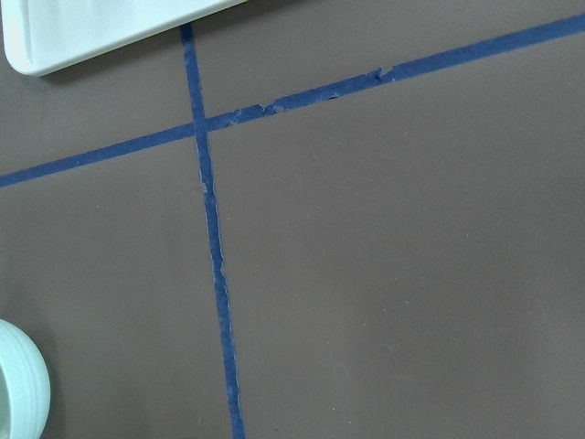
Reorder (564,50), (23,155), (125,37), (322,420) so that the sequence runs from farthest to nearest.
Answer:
1. (23,155)
2. (125,37)
3. (322,420)
4. (564,50)

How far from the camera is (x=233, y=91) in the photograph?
11.84 inches

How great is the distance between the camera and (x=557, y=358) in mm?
230

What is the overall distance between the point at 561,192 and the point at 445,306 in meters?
0.09

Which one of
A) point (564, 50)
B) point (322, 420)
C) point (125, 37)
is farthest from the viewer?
point (125, 37)

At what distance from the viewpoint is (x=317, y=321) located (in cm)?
27.4

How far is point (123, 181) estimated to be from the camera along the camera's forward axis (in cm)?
32.9

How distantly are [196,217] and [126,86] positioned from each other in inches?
4.81

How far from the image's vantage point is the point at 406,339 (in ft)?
0.84

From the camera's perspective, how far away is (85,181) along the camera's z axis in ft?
1.12

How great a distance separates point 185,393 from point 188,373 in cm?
1.5

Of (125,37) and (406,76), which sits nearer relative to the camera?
(406,76)

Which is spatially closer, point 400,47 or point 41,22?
point 400,47

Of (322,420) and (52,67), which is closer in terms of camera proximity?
(322,420)

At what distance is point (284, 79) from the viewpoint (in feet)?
0.95

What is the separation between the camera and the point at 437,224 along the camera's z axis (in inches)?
9.97

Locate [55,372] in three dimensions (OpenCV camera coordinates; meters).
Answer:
(-0.194, 0.126, 0.343)

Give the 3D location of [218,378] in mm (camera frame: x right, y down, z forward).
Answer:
(-52, 112, 295)

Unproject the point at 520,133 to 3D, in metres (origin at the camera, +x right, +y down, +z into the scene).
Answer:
(0.129, -0.048, 0.240)

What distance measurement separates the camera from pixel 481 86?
248 mm

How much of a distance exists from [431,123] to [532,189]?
6.8 cm

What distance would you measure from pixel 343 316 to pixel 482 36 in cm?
18.9

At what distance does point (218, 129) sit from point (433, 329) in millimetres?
197
